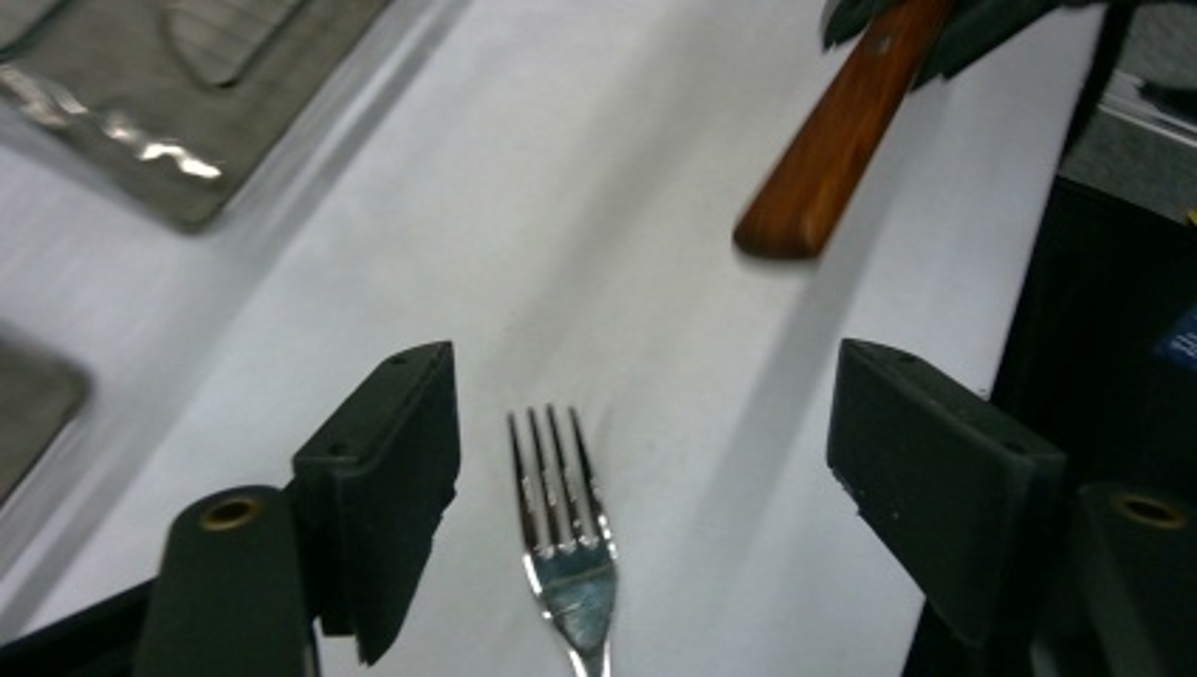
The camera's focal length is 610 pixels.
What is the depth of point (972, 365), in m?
0.20
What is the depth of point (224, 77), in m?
0.17
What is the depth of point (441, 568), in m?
0.17
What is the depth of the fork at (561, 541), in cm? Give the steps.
True span ≈ 2.4 cm
Edges: (527, 545), (611, 536)
Apparent span = √((611 - 527)² + (545 - 536)²) = 84 px
Depth = focal length · true span / apparent span = 610 · 2.4 / 84 = 17.4 cm
